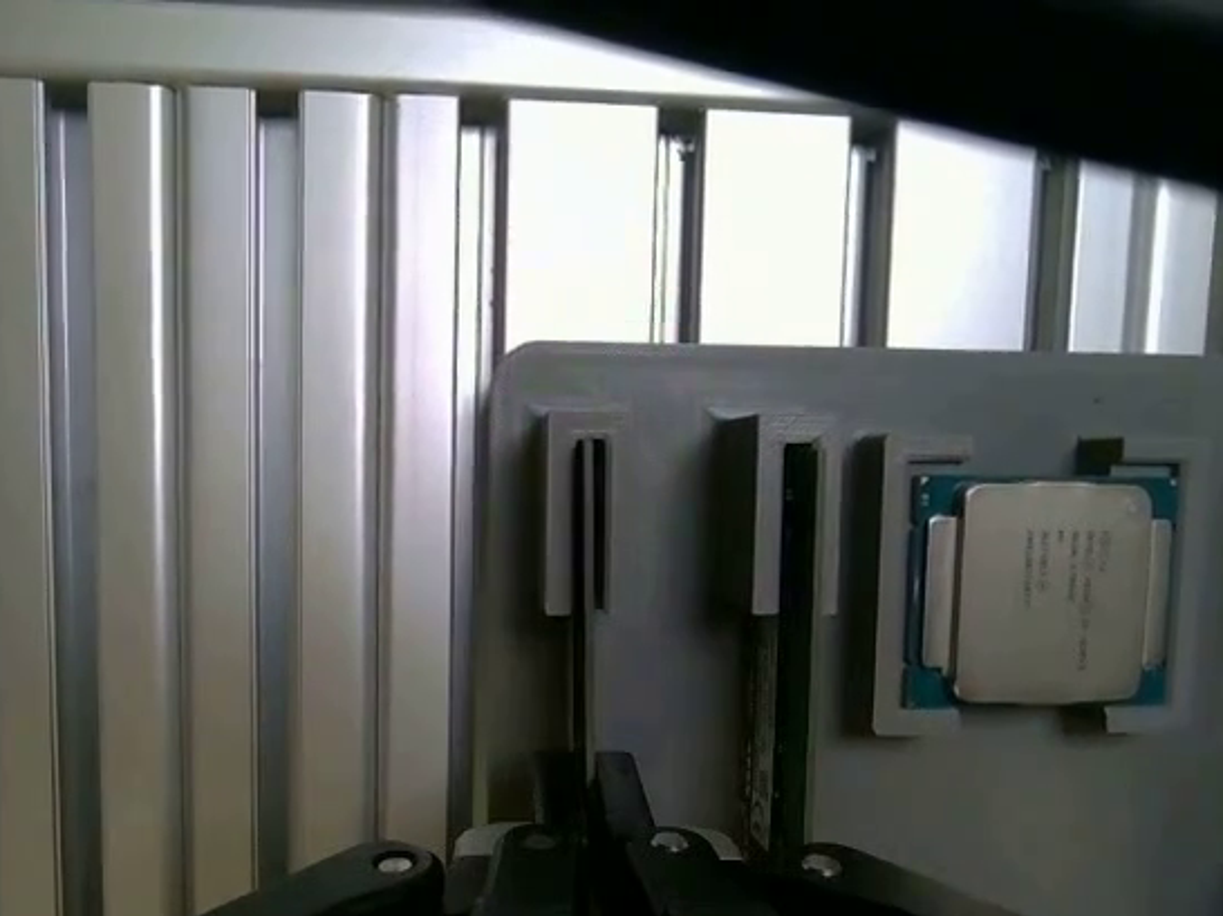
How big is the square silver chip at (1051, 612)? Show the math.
Real size ≈ 4.2 cm
Endpoints: (1048, 703), (1057, 481)
Apparent size = √((1057 − 1048)² + (703 − 481)²) = 222 px
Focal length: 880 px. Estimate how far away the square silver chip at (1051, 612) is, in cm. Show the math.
Depth = focal length × real size / apparent size = 880 × 4.2 / 222 = 16.6 cm
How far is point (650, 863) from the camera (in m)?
0.107
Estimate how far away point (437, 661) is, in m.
0.180
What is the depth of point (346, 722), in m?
0.180
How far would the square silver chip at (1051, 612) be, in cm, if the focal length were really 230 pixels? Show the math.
Depth = focal length × real size / apparent size = 230 × 4.2 / 222 = 4.4 cm
